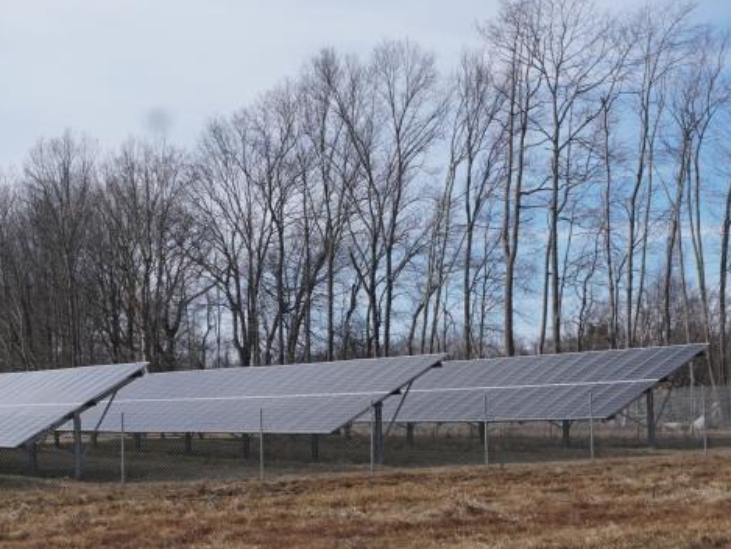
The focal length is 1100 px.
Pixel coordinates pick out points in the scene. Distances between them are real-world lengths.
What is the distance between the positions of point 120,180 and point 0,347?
11.0 metres

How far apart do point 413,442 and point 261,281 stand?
21247 millimetres

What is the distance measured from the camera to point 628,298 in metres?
48.4

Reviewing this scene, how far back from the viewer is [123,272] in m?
52.5

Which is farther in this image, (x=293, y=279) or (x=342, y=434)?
(x=293, y=279)

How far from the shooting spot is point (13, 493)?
18.4 m

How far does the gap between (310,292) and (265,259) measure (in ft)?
9.19

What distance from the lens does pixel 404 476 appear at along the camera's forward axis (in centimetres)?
2025

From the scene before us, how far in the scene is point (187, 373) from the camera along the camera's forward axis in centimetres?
3449

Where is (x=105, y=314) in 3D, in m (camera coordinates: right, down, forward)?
(-12.93, 1.95, 53.54)

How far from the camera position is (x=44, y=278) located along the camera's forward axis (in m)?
54.2

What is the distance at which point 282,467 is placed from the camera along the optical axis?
24055 mm

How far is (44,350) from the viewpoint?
53.9m

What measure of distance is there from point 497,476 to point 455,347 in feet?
119

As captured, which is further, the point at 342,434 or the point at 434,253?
the point at 434,253

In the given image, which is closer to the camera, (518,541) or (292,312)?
(518,541)

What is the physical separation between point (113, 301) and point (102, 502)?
37015 millimetres

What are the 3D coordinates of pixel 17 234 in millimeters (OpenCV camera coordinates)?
(-17837, -2076, 55117)

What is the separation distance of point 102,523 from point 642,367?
1742 centimetres

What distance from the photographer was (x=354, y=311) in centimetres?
5218

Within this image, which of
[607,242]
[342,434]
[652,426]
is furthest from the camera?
[607,242]

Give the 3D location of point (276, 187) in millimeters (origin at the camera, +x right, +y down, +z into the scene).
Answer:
(-4168, -4020, 51226)

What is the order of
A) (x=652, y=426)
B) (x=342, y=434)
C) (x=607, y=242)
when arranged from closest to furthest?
(x=652, y=426)
(x=342, y=434)
(x=607, y=242)
